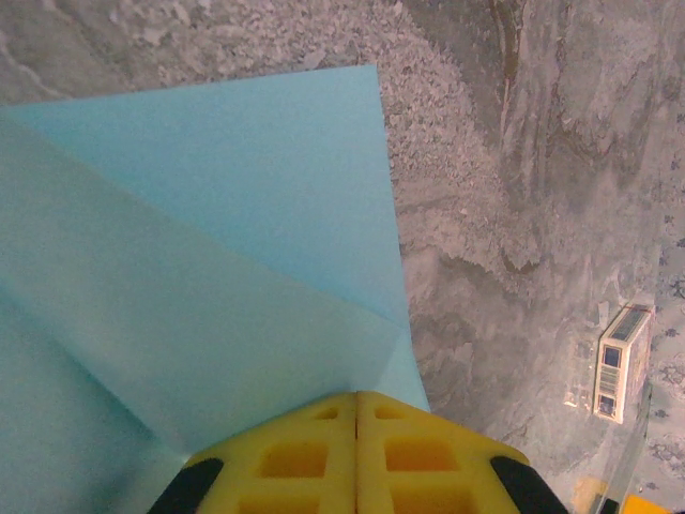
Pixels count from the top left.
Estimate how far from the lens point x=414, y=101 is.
10.2 centimetres
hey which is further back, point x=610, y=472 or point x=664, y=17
point x=610, y=472
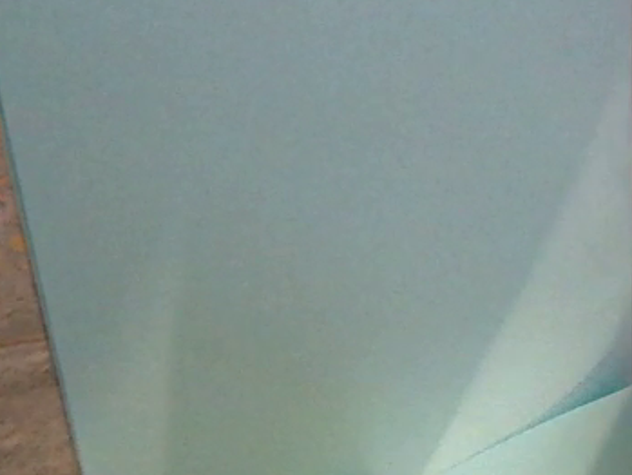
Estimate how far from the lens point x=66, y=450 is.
6.8 centimetres
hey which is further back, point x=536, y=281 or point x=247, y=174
point x=536, y=281
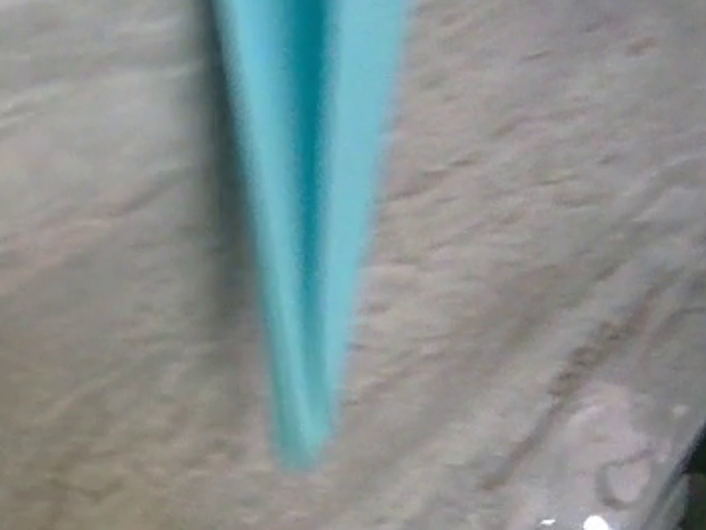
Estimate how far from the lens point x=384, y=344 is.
11.7 centimetres
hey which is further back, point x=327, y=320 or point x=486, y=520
point x=486, y=520
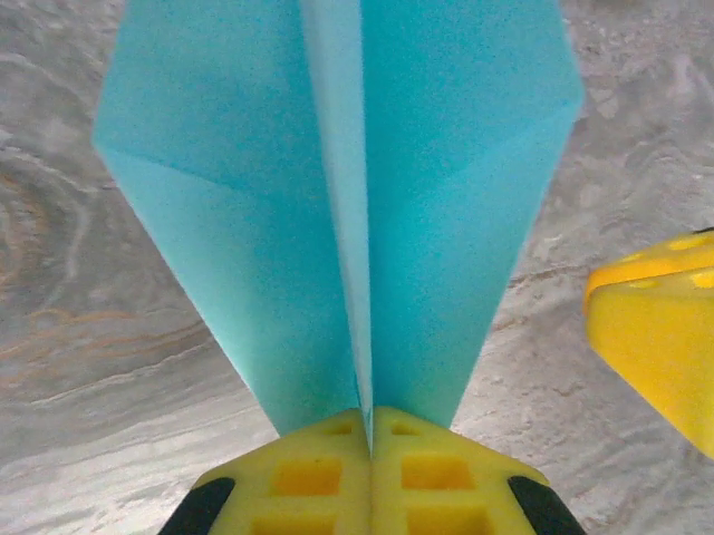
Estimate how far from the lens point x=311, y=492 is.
6.9 centimetres
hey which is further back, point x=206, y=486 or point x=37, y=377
point x=37, y=377
